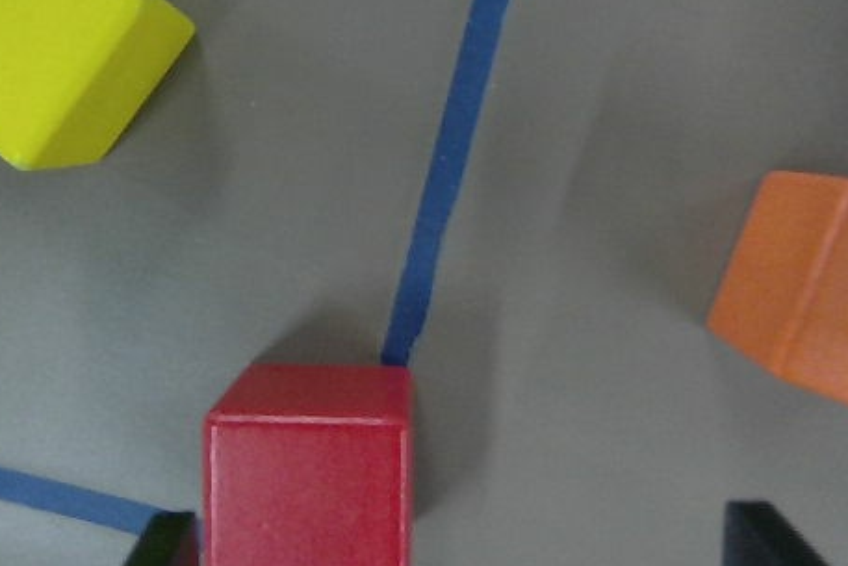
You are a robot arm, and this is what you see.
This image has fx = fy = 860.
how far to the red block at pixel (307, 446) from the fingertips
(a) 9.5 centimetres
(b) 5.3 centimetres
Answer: b
